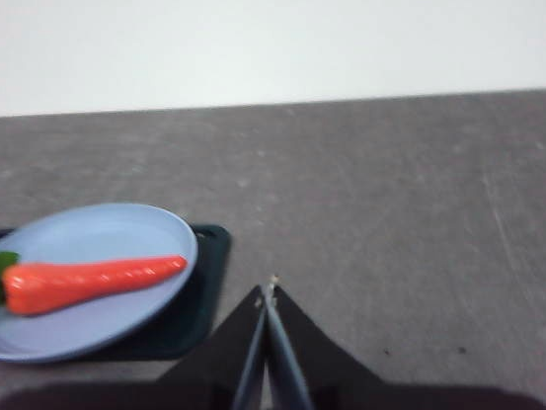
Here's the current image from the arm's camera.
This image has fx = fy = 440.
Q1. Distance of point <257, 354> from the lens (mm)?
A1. Its depth is about 100 mm.

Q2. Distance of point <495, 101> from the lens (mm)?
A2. Its depth is about 717 mm.

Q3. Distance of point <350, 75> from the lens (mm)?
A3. Its depth is about 753 mm.

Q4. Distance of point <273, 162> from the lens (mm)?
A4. Its depth is about 587 mm.

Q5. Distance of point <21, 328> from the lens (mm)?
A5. Its depth is about 349 mm.

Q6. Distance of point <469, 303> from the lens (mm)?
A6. Its depth is about 356 mm.

